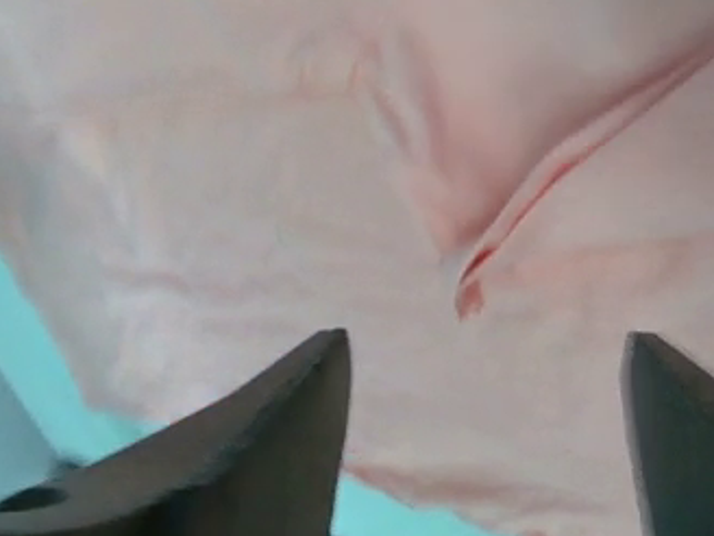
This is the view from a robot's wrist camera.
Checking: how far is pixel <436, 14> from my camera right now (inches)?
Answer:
Estimated at 10.2 in.
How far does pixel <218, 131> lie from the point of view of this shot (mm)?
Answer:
About 388 mm.
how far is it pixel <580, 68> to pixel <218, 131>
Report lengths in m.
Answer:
I'd say 0.199 m.
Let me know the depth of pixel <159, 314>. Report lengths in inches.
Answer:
It's 21.7 in away.
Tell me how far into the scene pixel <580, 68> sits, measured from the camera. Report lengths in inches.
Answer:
Looks like 9.2 in.
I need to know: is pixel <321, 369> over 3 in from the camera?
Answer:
yes
